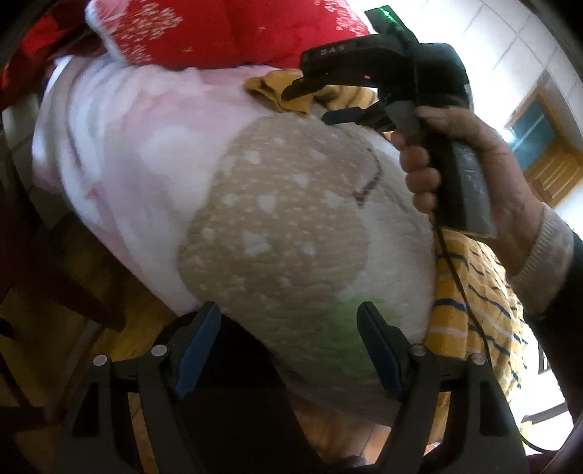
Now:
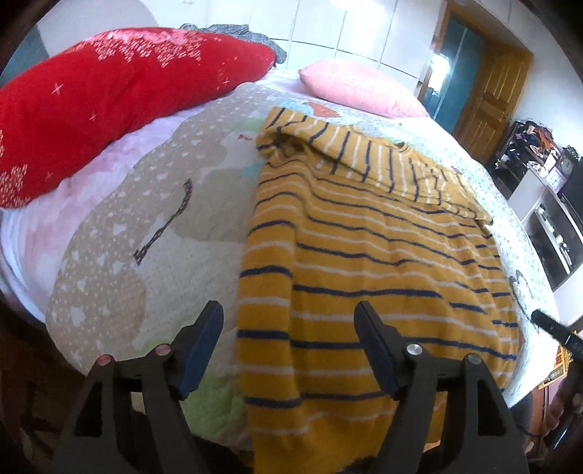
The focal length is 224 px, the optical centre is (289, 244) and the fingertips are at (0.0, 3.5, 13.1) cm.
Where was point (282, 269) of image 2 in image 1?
[466, 263]
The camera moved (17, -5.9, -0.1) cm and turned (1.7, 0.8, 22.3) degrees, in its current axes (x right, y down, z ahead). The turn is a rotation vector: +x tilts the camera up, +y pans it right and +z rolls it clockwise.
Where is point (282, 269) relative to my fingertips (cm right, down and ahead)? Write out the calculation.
In image 1: (466, 263)
Lens distortion: too large to triangulate
Depth ≈ 15.8 cm
Right of the camera = (x - centre x) × depth / focal length = (282 - 289) × 15.8 / 224 = -0.5 cm
Down from the camera = (y - centre y) × depth / focal length = (269 - 244) × 15.8 / 224 = 1.8 cm
From the fingertips = (right, down, depth) - fingertips = (-0.5, 1.8, 15.8) - (0.0, 3.5, 13.1) = (-0.5, -1.7, 2.7) cm
Is that point where the fingertips would close? no
